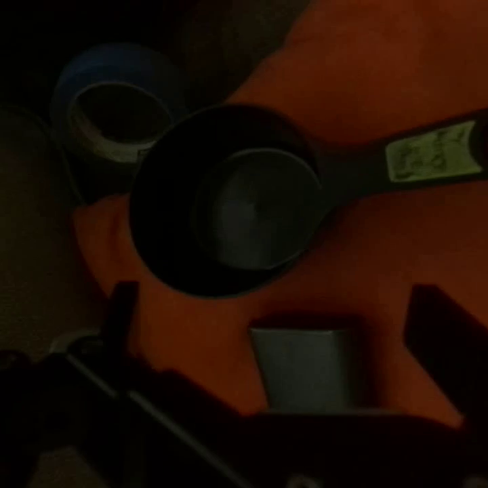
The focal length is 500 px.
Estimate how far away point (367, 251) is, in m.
0.21
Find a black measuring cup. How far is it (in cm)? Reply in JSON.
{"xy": [238, 190], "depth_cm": 24.0}
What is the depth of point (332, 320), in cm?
21.4
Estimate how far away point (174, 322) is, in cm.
26.9
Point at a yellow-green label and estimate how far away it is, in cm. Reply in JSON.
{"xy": [428, 156], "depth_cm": 15.9}
